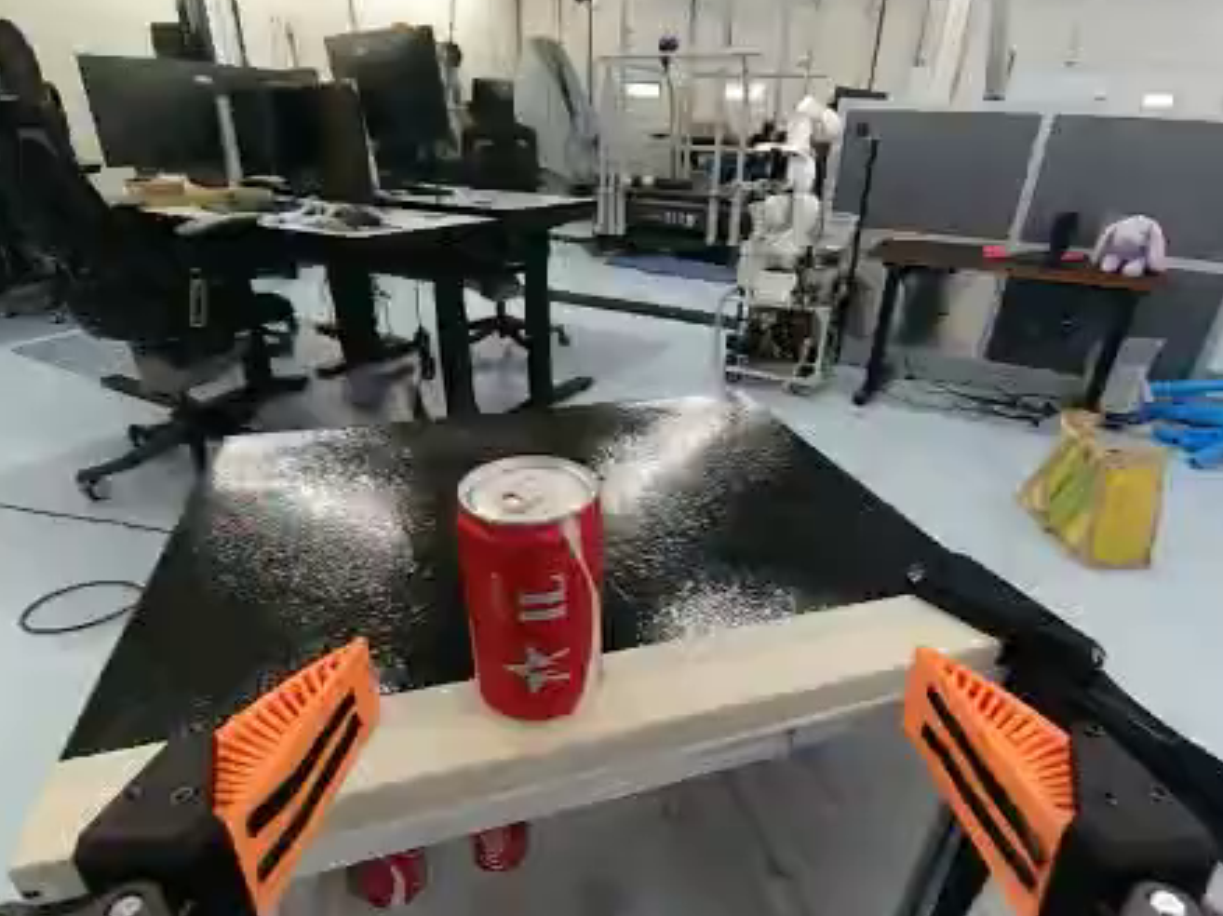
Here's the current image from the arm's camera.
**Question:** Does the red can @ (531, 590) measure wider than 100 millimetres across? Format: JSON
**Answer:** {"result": false}

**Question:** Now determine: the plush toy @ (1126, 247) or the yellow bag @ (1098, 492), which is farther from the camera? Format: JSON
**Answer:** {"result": "plush toy"}

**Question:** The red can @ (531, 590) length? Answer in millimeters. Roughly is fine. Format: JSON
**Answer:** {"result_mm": 111}

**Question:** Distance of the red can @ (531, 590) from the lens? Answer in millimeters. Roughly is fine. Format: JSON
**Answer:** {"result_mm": 253}

